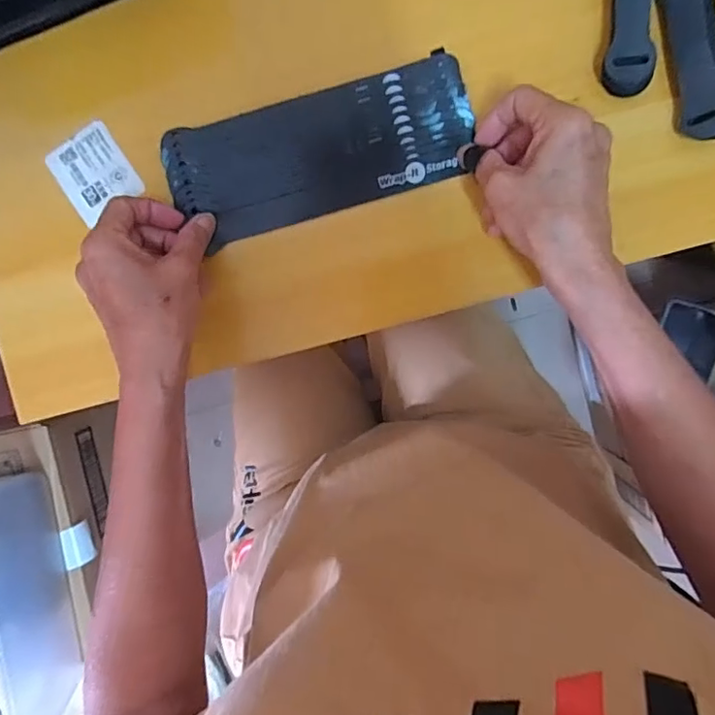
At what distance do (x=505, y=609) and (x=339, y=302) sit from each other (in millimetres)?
212

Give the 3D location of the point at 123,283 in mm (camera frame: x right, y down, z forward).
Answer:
(-130, -42, 296)

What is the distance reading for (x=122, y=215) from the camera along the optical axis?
0.320 m

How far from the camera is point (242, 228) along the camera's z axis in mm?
361

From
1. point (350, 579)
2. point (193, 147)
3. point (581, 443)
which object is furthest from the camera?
point (581, 443)

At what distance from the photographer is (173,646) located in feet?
1.047

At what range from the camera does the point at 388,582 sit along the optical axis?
0.855ft

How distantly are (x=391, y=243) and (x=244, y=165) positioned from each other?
0.111 meters

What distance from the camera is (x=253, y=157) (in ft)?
1.156

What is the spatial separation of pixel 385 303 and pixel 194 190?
149 mm

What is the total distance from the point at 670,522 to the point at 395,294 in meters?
0.208

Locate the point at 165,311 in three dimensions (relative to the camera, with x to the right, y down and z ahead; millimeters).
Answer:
(-107, -26, 297)

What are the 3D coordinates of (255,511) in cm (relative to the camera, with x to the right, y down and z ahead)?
(-8.8, 13.1, 47.5)

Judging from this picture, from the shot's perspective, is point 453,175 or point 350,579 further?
point 453,175

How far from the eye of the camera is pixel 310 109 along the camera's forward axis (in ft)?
1.134

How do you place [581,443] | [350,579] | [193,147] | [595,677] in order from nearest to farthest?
[595,677] → [350,579] → [193,147] → [581,443]

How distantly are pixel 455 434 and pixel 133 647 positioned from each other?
234 mm

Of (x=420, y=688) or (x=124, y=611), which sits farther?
(x=124, y=611)

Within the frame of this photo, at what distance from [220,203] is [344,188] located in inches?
3.30

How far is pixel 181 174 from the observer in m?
0.349

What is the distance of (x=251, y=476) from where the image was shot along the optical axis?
0.481 m

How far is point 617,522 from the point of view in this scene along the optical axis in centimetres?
38.7

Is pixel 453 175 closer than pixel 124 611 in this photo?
No
